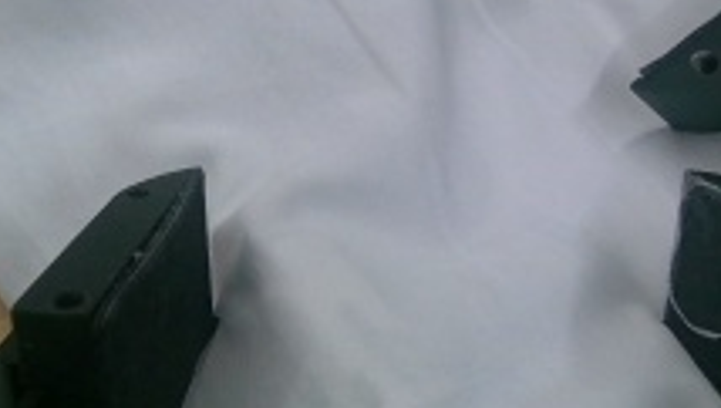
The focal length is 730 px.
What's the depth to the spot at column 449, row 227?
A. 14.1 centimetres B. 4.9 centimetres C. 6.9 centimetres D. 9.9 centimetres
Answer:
D. 9.9 centimetres
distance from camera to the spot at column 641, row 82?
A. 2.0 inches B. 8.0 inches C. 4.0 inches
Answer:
C. 4.0 inches
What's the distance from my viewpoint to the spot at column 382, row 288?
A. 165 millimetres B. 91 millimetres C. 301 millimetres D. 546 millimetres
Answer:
B. 91 millimetres
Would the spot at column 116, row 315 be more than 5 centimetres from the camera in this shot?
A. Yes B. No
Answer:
A. Yes
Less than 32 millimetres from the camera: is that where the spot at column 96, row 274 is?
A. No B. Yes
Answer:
A. No
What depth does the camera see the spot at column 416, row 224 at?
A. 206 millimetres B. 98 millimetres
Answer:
B. 98 millimetres
